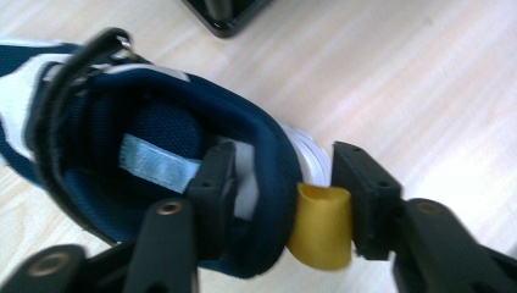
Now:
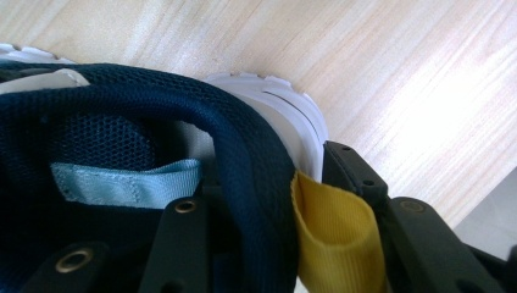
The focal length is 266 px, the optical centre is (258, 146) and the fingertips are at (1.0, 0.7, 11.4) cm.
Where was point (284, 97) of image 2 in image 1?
[306, 143]
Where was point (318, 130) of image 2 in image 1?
[325, 171]
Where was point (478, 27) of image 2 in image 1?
[475, 100]
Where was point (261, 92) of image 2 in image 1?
[291, 134]
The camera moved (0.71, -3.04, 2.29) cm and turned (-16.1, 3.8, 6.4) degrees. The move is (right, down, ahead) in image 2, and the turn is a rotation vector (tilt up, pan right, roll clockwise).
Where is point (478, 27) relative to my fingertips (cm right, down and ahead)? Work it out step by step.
Same point in image 1: (475, 100)
Lens distortion: small
Corrected for the turn = (475, 100) rotated by (16.1, -3.8, -6.4) degrees = (457, -4)
Parallax in y = -4 - 27 = -31 px
Pixels from centre = -4 - 146 = -150 px
Depth = (focal length * move down - pixels from centre * move ahead) / parallax = (266 * (-3.04) - (-150) * 2.29) / (-31) = (-808.64 - (-343.5)) / (-31) = -465.14 / (-31) = 15.0 cm
Right of the camera = (x - centre x) * depth / focal length = (478 - 258) * 15.0 / 266 = 12.4 cm
Down from the camera = (y - centre y) * depth / focal length = (27 - 146) * 15.0 / 266 = -6.7 cm
Offset = (right, down, depth) - fingertips = (12.4, -6.7, 15.0) - (1.0, 0.7, 11.4) = (11.4, -7.4, 3.6) cm
Would the fingertips close on that exact spot? no
